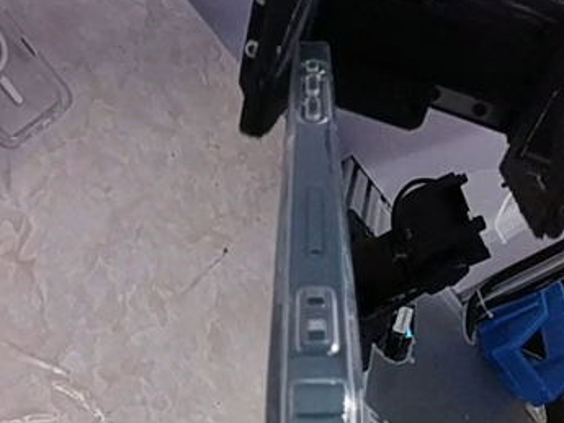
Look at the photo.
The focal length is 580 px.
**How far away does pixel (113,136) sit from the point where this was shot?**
About 41 cm

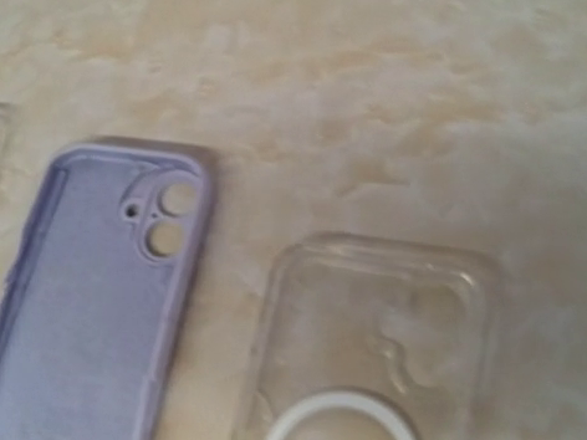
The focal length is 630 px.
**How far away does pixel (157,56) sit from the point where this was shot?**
About 28 cm

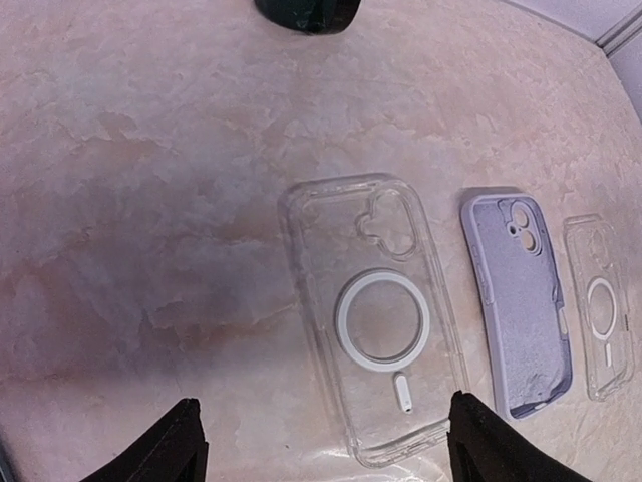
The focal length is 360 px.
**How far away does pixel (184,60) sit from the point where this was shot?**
About 20 cm

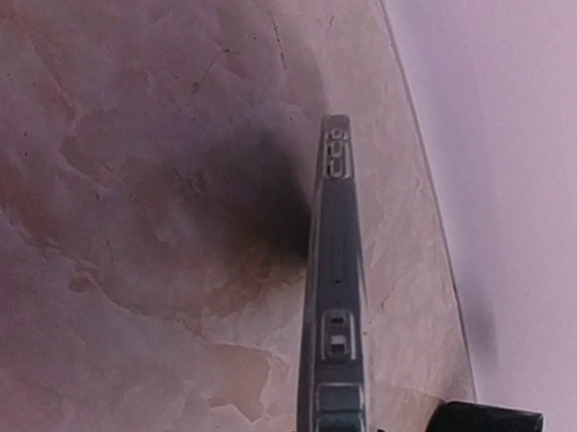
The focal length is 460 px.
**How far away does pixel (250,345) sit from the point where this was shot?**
About 18 cm

